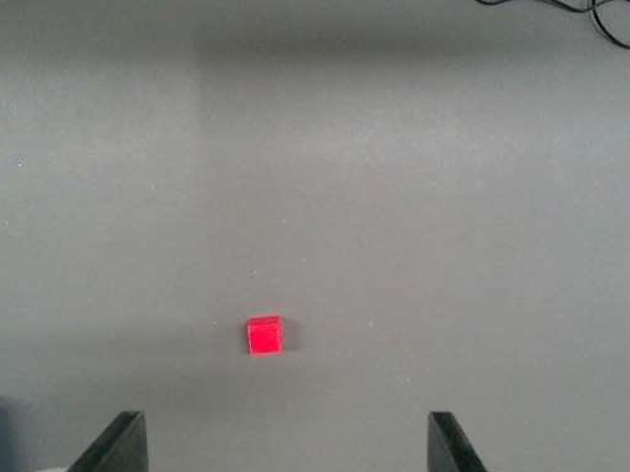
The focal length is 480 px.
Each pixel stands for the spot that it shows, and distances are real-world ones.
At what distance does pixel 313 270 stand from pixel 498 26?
357 millimetres

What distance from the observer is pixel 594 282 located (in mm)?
604

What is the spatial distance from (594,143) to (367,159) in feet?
0.909

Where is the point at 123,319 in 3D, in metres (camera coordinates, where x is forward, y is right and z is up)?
(0.584, -0.236, -0.104)

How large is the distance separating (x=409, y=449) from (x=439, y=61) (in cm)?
48.5

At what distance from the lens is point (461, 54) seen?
0.571 meters

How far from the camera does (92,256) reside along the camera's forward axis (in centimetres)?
57.5

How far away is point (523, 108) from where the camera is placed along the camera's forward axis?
0.580 meters

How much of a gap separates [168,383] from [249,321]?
13.1 centimetres

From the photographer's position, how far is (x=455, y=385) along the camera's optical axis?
2.001 ft

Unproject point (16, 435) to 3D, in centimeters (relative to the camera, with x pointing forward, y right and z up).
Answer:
(59.3, -38.2, -25.5)

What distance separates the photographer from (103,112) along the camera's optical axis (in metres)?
0.560

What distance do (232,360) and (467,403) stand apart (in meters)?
0.307

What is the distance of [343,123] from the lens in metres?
0.573

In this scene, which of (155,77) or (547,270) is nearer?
(155,77)

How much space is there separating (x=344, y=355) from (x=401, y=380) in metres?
0.081

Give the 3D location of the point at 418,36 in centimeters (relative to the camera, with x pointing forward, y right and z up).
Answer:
(56.7, 11.9, 23.0)

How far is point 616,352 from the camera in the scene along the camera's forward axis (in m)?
0.614

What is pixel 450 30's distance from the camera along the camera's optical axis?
0.568 m

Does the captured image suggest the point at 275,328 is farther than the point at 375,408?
No

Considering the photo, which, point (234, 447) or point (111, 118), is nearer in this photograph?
point (111, 118)
